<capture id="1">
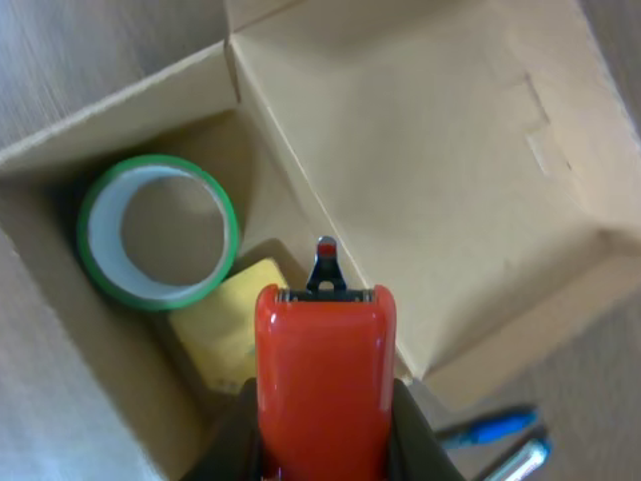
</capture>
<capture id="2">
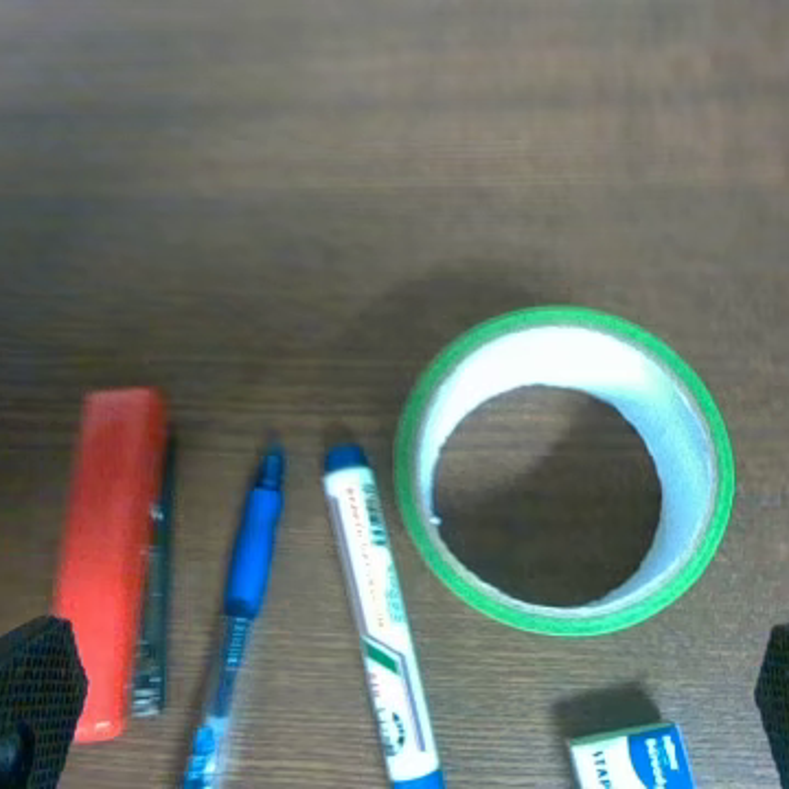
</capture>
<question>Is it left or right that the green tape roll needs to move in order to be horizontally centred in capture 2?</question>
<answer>Left</answer>
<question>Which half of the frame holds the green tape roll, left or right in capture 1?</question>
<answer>Left</answer>
